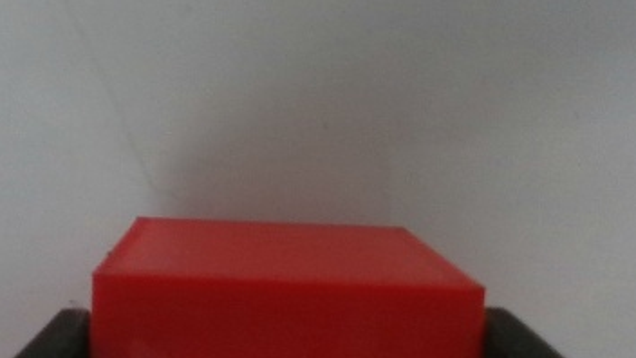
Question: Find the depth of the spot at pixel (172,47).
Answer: 155 mm

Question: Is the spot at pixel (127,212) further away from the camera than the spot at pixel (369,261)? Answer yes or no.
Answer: yes

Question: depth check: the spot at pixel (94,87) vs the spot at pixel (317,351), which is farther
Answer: the spot at pixel (94,87)

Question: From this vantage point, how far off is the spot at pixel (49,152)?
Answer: 154 mm

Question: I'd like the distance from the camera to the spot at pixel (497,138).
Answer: 165 mm

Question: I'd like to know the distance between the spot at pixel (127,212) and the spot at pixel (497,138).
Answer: 74 mm

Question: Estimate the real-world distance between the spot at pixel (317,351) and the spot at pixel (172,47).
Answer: 71 mm

